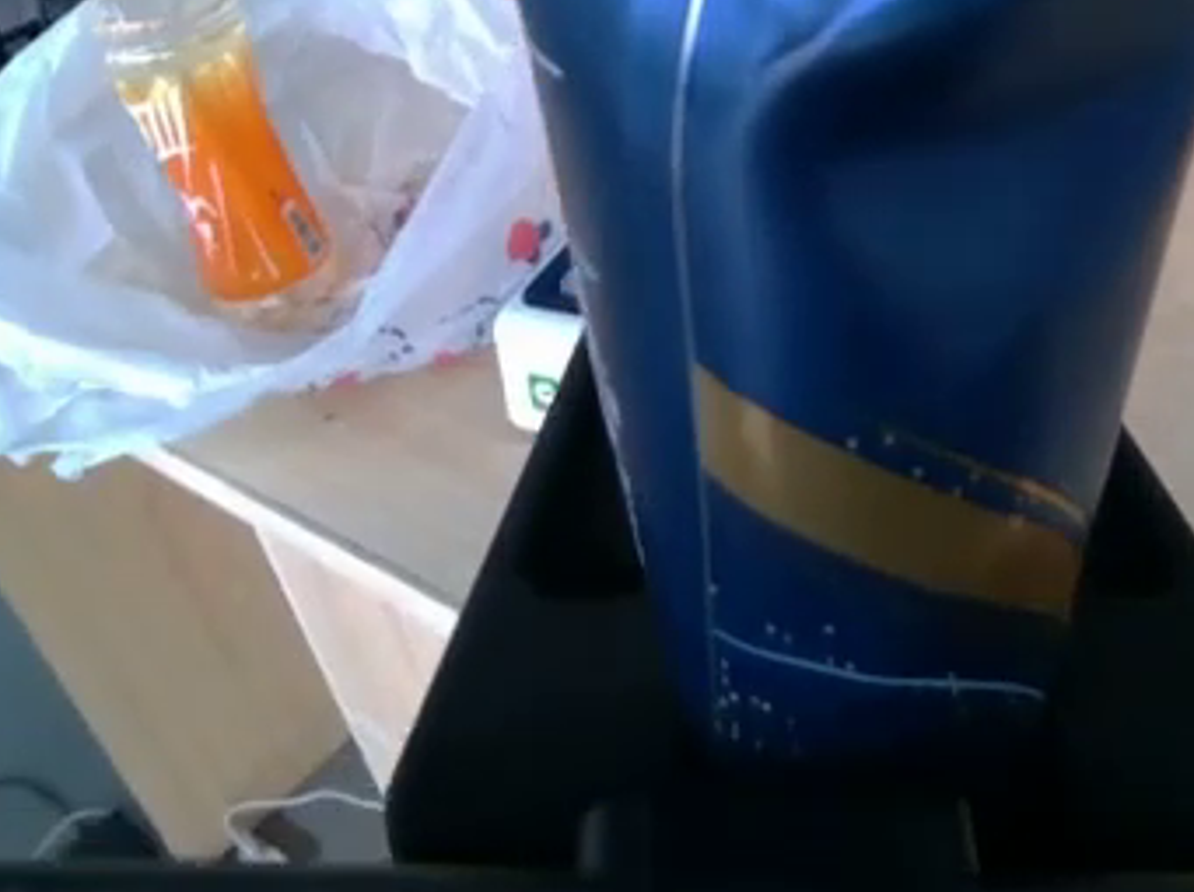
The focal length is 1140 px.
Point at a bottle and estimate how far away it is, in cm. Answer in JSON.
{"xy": [162, 19], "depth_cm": 54.1}
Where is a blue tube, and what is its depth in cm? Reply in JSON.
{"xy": [824, 299], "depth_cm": 5.4}
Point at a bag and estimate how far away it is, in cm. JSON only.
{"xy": [103, 358], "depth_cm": 49.4}
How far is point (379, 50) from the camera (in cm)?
65.9
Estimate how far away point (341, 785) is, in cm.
149.5
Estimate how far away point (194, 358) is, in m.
0.526
